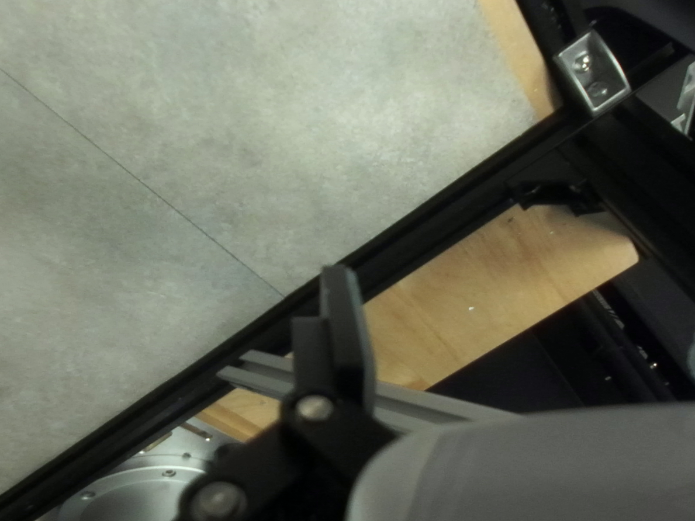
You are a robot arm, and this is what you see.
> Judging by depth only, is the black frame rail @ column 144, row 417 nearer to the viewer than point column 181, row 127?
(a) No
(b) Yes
(a) No
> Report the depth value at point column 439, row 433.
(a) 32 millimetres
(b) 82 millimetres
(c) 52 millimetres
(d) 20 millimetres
(b) 82 millimetres
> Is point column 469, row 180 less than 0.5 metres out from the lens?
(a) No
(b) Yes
(b) Yes
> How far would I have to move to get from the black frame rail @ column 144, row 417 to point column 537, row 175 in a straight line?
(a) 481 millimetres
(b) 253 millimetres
(b) 253 millimetres
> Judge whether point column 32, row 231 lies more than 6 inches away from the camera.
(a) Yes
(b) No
(a) Yes
